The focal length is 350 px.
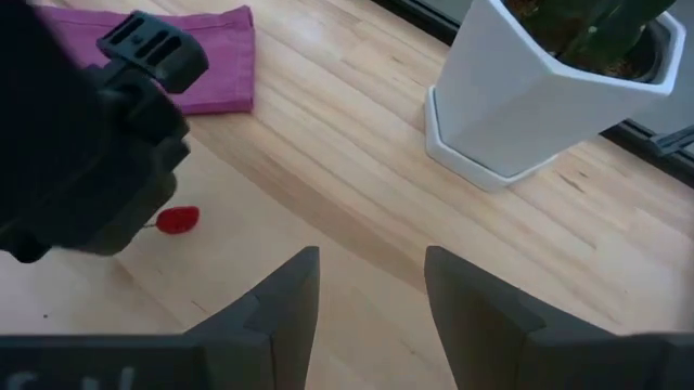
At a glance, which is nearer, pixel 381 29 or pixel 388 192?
pixel 388 192

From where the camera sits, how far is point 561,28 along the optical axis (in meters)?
0.23

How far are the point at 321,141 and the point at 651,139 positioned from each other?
0.33 metres

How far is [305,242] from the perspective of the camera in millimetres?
278

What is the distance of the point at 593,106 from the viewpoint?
21.7cm

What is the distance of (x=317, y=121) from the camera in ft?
1.09

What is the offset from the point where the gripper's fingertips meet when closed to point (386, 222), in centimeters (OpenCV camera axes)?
(2.5, 0.3, 18.6)

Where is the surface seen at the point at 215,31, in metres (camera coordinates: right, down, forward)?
(-0.127, -0.163, 0.345)

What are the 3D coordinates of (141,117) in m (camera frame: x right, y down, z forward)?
(-0.091, -0.036, 0.157)

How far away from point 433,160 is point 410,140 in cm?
3.0

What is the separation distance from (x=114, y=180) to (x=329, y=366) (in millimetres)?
179

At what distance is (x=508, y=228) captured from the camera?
1.013 feet

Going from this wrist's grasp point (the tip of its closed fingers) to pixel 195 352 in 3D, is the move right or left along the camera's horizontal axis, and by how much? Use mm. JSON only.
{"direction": "left", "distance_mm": 25}

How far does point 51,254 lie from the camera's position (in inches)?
9.74

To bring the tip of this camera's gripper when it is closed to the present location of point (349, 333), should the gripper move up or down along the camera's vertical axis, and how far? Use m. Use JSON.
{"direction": "down", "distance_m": 0.080}

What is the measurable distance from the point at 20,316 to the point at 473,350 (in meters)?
0.29

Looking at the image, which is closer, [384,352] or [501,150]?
[384,352]

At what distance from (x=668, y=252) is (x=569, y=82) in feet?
0.78

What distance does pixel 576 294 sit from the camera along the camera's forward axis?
0.29 m

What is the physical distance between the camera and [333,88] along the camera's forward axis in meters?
0.35

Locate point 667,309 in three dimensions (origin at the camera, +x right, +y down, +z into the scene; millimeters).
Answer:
(274, 96, 295)

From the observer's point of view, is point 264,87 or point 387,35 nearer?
point 264,87

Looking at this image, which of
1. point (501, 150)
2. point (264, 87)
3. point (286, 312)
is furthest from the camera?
point (264, 87)

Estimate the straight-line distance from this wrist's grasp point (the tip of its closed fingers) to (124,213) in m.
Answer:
0.12

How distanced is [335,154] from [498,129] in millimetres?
136

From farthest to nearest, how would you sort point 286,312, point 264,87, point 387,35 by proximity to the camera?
1. point 387,35
2. point 264,87
3. point 286,312

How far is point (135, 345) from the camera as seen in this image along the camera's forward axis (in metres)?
0.03
